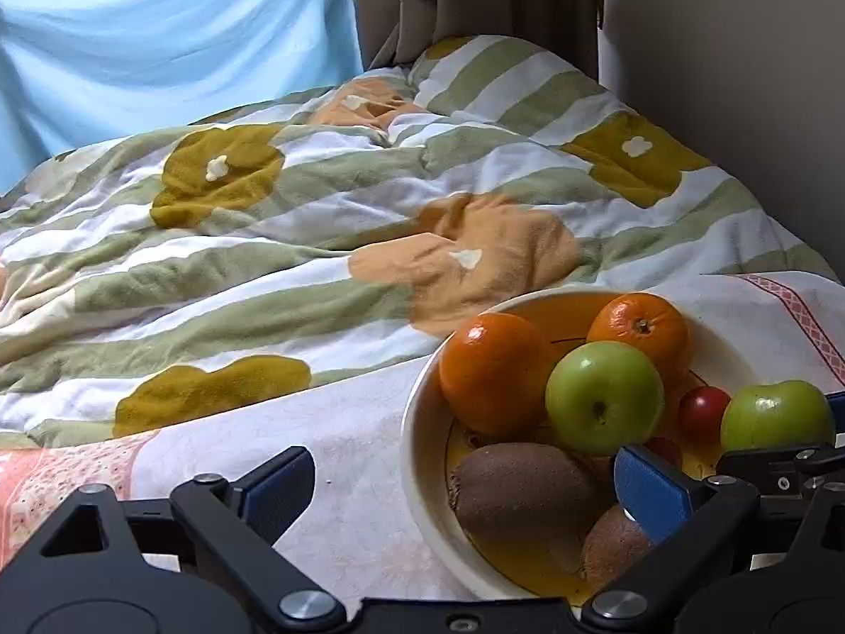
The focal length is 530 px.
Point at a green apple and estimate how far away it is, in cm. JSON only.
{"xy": [604, 396], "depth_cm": 21.8}
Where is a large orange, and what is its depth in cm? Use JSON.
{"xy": [497, 364], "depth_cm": 24.9}
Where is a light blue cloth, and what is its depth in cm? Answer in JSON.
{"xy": [202, 5], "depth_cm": 102.7}
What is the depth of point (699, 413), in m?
0.253
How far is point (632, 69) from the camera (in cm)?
114.7
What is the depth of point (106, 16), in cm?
92.8
